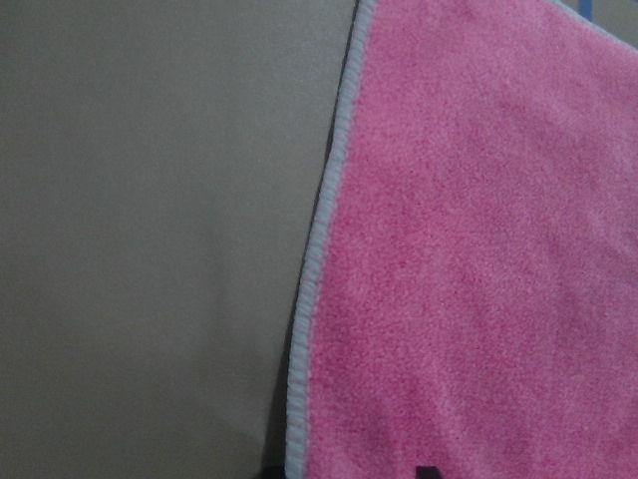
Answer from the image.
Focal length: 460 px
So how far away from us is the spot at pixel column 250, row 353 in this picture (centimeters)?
approx. 15.5 centimeters
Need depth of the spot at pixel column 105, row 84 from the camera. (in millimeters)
approx. 146 millimeters
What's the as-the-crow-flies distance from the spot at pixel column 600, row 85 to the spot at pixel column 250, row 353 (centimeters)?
approx. 21.5 centimeters
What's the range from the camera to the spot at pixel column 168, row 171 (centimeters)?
approx. 15.1 centimeters
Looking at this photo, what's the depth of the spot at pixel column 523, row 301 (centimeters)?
approx. 19.8 centimeters
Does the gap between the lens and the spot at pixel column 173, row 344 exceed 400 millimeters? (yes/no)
no
